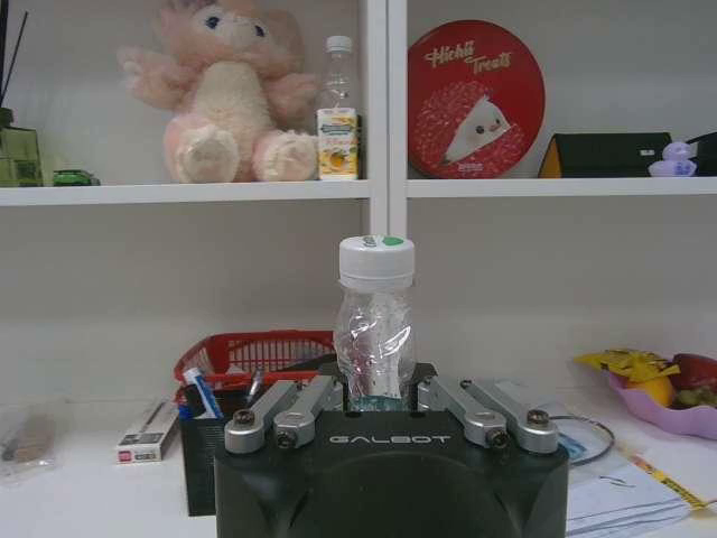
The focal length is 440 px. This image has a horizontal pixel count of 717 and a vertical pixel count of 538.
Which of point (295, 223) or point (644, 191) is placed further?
point (295, 223)

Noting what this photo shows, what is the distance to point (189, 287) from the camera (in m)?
0.705

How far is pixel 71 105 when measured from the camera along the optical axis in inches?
25.82

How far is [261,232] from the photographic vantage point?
695 millimetres

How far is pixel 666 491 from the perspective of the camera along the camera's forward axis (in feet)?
1.537

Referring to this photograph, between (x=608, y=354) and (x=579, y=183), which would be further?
(x=608, y=354)

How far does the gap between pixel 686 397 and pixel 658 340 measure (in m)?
0.173

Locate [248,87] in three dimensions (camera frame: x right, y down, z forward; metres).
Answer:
(-0.131, -0.231, 0.543)

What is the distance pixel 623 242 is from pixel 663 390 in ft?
0.777

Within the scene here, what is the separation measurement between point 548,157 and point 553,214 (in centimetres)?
11.3

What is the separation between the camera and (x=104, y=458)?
567 millimetres

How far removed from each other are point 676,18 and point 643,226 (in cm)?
31.4

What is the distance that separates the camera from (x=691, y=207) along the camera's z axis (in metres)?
0.708

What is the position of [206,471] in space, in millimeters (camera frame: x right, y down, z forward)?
(-152, 206, 452)

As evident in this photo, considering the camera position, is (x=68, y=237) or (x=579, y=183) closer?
(x=579, y=183)

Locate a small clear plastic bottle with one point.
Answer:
[372,337]

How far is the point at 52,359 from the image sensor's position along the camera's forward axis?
2.356ft

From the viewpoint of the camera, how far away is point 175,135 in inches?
18.46
